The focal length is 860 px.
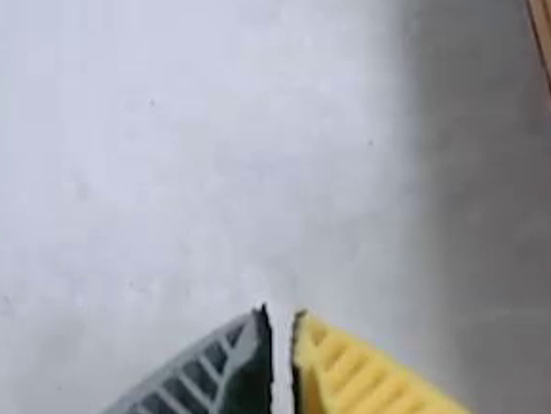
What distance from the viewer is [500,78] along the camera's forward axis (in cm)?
19.4

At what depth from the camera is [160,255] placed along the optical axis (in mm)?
210

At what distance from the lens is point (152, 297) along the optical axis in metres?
0.206

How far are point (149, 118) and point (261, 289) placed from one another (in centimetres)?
6.1

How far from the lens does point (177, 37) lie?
0.235 meters

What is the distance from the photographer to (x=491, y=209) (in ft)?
0.600

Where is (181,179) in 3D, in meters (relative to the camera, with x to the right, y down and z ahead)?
(-0.023, -0.007, 0.217)

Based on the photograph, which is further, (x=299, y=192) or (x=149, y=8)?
(x=149, y=8)

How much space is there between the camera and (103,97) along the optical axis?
0.237 m

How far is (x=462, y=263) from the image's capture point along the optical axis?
0.181 meters

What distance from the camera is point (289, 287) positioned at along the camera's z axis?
19.4 cm

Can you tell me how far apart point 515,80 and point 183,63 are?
0.089 m

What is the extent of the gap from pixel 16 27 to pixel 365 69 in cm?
11.3

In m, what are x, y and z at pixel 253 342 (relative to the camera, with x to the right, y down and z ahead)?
(-0.003, 0.020, 0.127)

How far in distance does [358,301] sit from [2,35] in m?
0.143

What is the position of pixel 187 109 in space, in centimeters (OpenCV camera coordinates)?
(-2.3, -2.6, 22.5)

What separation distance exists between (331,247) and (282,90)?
0.046m

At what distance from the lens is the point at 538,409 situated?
0.164 m
